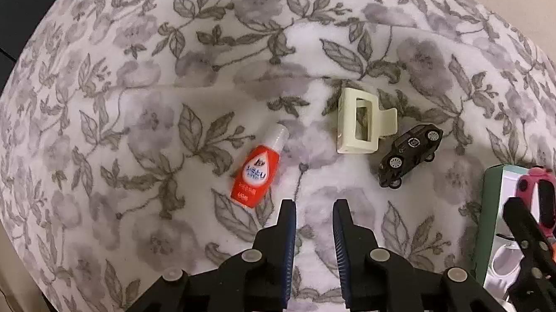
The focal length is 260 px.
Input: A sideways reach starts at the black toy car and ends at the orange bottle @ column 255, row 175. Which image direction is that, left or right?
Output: left
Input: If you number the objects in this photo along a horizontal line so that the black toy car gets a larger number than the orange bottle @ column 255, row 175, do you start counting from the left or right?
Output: left
